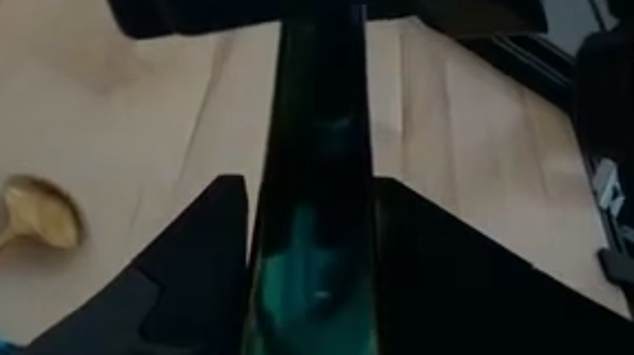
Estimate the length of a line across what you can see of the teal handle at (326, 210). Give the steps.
True span ≈ 1.5 cm
Endpoints: (258, 210), (373, 210)
Apparent span = 373 - 258 = 115 px
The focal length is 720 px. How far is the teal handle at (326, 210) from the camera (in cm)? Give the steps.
Depth = focal length · true span / apparent span = 720 · 1.5 / 115 = 9.4 cm
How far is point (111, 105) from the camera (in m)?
0.357
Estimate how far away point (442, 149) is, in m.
0.501
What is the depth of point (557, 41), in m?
0.698
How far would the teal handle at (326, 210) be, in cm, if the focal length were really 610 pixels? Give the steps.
Depth = focal length · true span / apparent span = 610 · 1.5 / 115 = 8.0 cm
